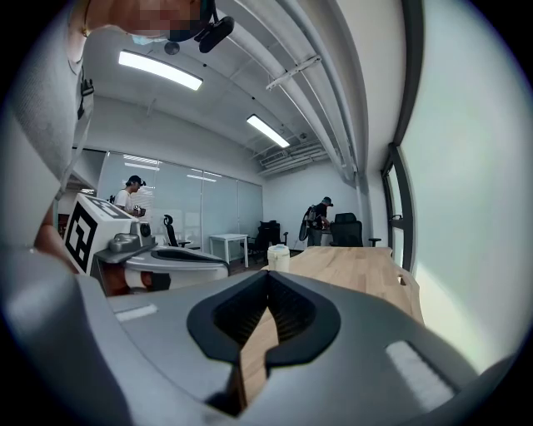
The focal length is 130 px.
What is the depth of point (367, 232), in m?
2.333
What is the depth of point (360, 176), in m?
2.459
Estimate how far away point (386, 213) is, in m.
1.634
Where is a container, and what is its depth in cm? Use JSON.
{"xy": [278, 257], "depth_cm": 44.7}
